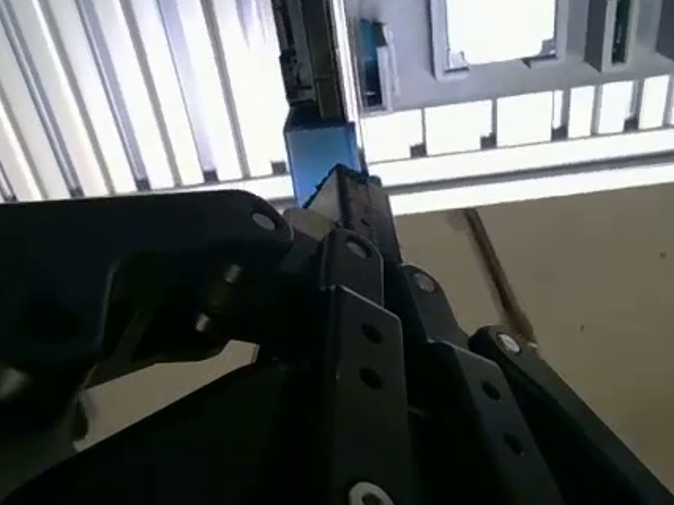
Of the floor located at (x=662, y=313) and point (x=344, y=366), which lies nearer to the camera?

Point (x=344, y=366)

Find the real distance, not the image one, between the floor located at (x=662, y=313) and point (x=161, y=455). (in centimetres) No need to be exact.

Around 159 centimetres

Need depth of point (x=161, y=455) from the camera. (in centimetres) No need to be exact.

Around 6 centimetres

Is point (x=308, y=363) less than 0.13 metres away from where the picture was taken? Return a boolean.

True

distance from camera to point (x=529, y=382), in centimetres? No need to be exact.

Around 10 centimetres

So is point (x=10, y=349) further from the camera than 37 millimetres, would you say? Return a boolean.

True

